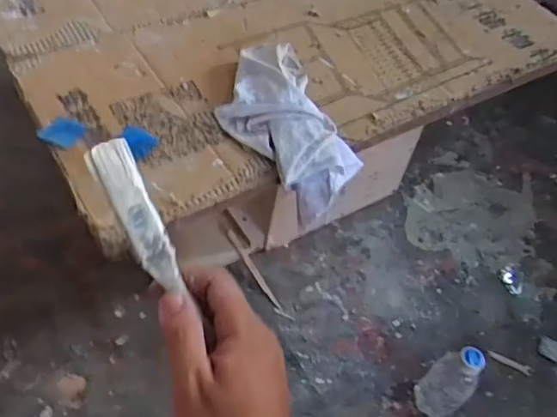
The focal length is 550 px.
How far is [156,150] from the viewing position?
1.766 feet

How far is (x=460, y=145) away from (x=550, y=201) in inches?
8.60

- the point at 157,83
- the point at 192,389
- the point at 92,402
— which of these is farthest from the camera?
the point at 92,402

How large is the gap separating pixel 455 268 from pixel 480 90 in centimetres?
42.7

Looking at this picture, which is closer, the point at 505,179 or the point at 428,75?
the point at 428,75

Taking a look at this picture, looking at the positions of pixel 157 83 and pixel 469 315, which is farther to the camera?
pixel 469 315

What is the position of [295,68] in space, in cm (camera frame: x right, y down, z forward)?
(1.9, -16.0, 62.3)

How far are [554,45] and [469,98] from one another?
183 millimetres

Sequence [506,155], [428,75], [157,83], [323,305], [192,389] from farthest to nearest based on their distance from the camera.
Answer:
1. [506,155]
2. [323,305]
3. [428,75]
4. [157,83]
5. [192,389]

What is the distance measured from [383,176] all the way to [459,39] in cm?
32.4

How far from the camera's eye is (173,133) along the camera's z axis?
1.825 ft

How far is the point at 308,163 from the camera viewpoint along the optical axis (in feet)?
1.746

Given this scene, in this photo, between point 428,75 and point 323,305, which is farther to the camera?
point 323,305

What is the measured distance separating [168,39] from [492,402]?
70.3 centimetres

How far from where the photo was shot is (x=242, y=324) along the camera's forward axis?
35.1cm

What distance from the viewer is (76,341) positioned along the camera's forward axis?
0.830m

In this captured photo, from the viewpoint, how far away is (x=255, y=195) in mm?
947

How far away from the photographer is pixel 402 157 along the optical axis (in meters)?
0.995

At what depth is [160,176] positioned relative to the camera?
20.43 inches

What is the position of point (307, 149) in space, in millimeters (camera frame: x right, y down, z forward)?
(28, -58, 535)

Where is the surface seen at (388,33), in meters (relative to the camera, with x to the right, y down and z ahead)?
(0.144, -0.230, 0.714)

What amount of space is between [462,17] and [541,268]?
1.704 feet

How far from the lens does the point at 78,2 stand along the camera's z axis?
0.683 m
